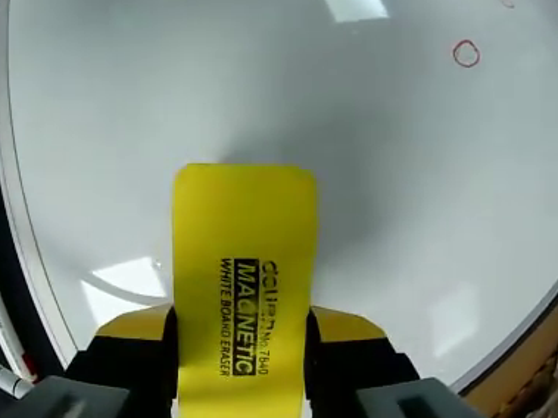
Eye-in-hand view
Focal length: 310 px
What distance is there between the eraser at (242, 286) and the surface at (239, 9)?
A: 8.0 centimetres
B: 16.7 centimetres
B: 16.7 centimetres
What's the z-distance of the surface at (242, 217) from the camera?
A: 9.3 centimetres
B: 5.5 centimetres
A: 9.3 centimetres
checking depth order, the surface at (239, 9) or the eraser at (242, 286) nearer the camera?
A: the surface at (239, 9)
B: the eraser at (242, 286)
B: the eraser at (242, 286)
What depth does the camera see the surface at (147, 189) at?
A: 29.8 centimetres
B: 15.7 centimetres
B: 15.7 centimetres
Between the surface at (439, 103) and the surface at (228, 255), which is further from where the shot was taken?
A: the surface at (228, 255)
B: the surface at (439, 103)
B: the surface at (439, 103)
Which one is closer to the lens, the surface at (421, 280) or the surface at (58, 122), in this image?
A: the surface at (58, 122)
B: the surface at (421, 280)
A: the surface at (58, 122)
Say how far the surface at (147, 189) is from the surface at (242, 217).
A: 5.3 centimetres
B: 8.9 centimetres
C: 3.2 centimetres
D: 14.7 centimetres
B: 8.9 centimetres
